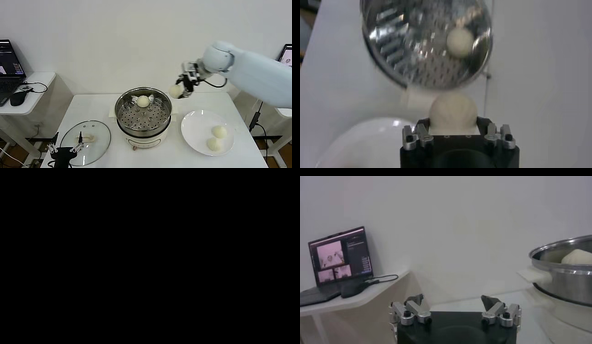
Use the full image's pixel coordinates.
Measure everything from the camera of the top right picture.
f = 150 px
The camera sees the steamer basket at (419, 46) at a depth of 37 centimetres.
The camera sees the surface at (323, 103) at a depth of 39 centimetres.
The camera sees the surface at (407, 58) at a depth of 35 centimetres.
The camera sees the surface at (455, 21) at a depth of 42 centimetres.
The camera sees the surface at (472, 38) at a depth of 39 centimetres.
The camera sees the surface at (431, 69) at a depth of 38 centimetres.
